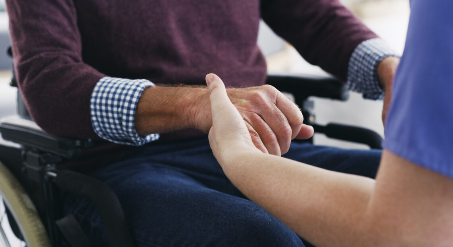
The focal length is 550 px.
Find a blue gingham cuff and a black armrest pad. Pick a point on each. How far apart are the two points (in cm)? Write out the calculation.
Blue gingham cuff: at (117, 110), depth ~ 84.1 cm
Black armrest pad: at (309, 87), depth ~ 115.4 cm
Offset across the image ~ 34.6 cm
Depth offset = 115.4 - 84.1 = 31.3 cm
Distance = sqrt(offset across the image**2 + depth offset**2) = sqrt(34.6**2 + 31.3**2) = 46.7 cm
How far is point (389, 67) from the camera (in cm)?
99.2
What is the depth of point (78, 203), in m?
0.905
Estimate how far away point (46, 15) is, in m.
0.875
